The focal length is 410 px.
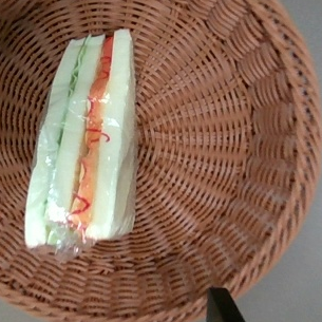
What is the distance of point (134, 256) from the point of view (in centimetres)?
34.2

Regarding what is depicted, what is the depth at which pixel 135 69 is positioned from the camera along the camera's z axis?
297 mm

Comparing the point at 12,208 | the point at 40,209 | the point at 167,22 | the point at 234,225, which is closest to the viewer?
the point at 40,209

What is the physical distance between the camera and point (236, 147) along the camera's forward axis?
310mm

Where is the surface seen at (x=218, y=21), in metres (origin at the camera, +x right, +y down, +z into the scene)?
(0.038, -0.094, 0.279)

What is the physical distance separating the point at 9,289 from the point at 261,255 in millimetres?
190

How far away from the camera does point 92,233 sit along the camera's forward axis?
0.214 metres

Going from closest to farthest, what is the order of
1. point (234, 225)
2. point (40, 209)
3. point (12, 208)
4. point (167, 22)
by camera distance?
point (40, 209)
point (167, 22)
point (234, 225)
point (12, 208)

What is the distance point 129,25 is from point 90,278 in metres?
0.202

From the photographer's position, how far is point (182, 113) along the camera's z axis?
0.301 m

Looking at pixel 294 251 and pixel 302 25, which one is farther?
pixel 294 251

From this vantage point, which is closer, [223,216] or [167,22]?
[167,22]

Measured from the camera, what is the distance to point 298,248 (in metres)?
0.345

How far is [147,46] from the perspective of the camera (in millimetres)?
294

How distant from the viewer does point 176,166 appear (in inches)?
12.27

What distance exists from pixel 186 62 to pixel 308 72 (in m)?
0.085

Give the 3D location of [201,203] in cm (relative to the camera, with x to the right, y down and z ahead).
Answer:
(3.1, 3.3, 32.2)

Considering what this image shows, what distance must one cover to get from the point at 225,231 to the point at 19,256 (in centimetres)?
16.7

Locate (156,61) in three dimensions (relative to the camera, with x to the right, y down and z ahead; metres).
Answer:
(-0.003, -0.072, 0.295)

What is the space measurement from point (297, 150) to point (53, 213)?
0.511ft

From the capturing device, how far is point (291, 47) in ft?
0.821

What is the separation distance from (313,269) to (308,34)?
19.0 centimetres

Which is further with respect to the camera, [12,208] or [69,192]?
[12,208]
